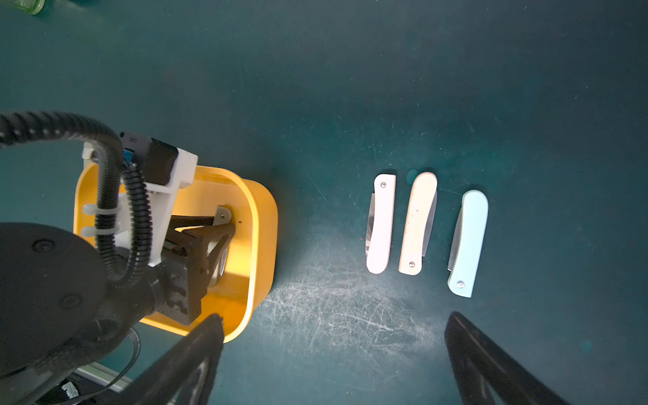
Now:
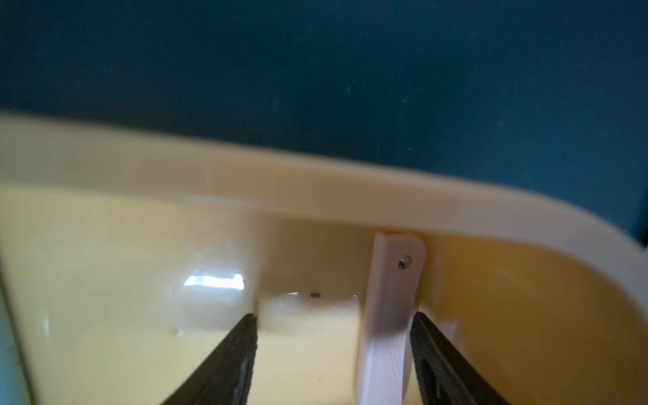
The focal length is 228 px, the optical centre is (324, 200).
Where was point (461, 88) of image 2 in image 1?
[283, 152]
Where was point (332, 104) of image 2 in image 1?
[246, 159]
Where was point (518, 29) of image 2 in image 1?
[299, 132]
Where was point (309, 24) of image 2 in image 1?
[240, 139]
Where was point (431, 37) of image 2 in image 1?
[272, 138]
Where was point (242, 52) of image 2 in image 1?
[224, 148]
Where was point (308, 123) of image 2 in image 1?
[240, 165]
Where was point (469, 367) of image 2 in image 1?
on the gripper
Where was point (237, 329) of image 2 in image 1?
on the gripper
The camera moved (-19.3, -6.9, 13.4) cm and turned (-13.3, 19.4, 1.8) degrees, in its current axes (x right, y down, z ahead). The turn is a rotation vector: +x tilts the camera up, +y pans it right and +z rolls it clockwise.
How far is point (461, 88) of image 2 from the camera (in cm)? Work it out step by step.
Match in image 1: (283, 152)
Lens distortion: small, but non-square pixels can throw off triangulation
Depth ≈ 9.0 cm
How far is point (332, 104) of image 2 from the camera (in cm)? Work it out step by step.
Match in image 1: (246, 159)
Lens distortion: small
With the camera's turn undone = (246, 159) rotated by (13.3, -19.4, -1.8) degrees = (129, 89)
Disparity in x = 129 - 332 = -203 px
Pixels from centre = 129 - 324 = -195 px
Depth = (focal length × move right - pixels from centre × move ahead) / disparity = (228 × (-19.3) - (-195) × 13.4) / (-203) = (-4400.4 - (-2613)) / (-203) = -1787.4 / (-203) = 8.8 cm
